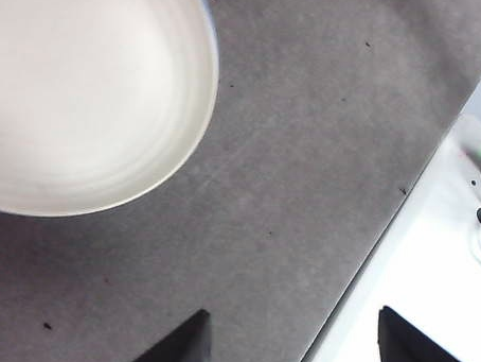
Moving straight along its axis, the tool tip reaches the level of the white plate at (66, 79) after 7 in.
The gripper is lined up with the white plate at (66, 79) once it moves 5 in to the left and 2 in up.
